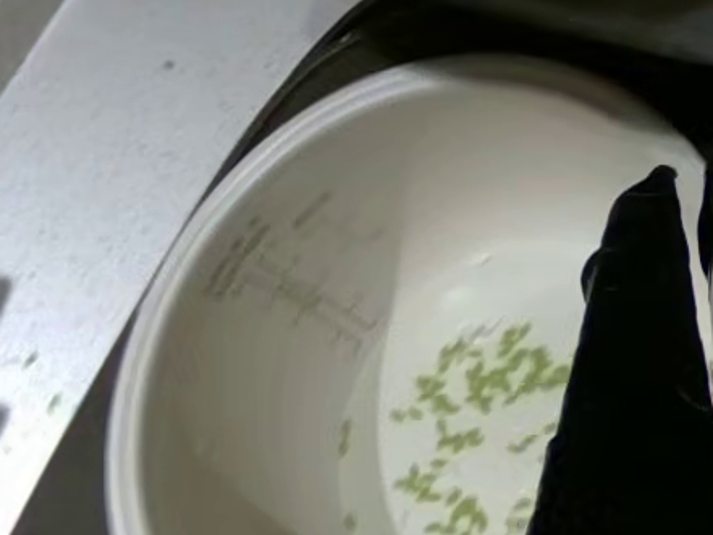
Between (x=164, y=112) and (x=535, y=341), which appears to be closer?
(x=535, y=341)

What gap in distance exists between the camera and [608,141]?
350 millimetres

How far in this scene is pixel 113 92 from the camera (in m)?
0.760

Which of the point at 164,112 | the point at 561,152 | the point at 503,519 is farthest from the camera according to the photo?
the point at 164,112

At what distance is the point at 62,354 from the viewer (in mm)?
700

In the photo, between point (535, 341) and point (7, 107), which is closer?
point (535, 341)

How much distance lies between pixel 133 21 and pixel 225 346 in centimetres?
40.2

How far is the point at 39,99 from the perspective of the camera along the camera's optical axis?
79.6cm

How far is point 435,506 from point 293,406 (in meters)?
0.074

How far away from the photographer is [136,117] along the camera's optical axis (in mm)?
739

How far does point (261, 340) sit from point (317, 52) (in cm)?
12.0

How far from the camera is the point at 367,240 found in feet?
1.519

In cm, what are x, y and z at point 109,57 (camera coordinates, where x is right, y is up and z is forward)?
(-16.2, 14.4, 77.3)

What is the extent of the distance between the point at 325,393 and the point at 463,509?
3.08 inches

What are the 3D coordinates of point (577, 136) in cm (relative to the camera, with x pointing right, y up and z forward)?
(7.8, 4.7, 36.4)

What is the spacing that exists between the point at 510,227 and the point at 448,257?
3.6cm

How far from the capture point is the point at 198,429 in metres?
0.425

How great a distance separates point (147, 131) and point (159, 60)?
0.053m

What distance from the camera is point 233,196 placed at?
42.0 centimetres

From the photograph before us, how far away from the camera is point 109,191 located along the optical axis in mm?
730

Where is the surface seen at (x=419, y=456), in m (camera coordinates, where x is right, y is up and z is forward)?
(0.029, -0.083, 0.470)

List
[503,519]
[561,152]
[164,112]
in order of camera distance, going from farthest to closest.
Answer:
[164,112]
[503,519]
[561,152]
